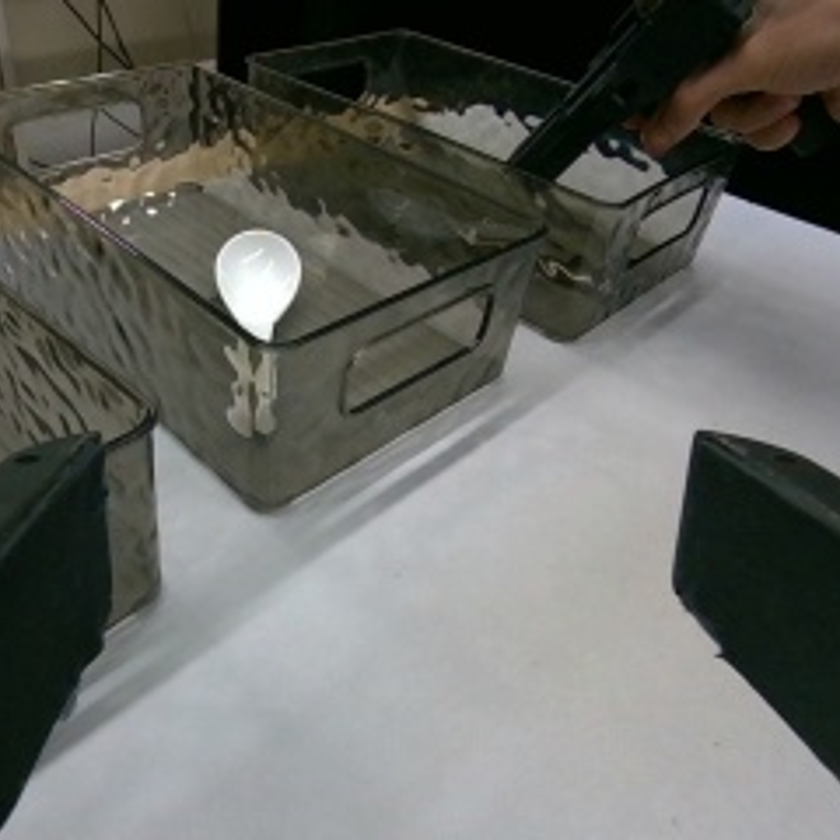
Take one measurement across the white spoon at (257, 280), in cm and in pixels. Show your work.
Actual span ≈ 4.3 cm
Edges: (219, 259), (292, 299)
Apparent span = √((292 − 219)² + (299 − 259)²) = 83 px
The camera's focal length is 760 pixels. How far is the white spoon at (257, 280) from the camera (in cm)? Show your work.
Depth = focal length × actual span ÷ apparent span = 760 × 4.3 ÷ 83 = 39.4 cm
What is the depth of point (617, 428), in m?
0.34
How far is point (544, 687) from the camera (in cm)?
23.5
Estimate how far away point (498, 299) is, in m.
0.31
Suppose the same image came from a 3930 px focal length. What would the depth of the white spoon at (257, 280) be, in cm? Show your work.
Depth = focal length × actual span ÷ apparent span = 3930 × 4.3 ÷ 83 = 203.6 cm
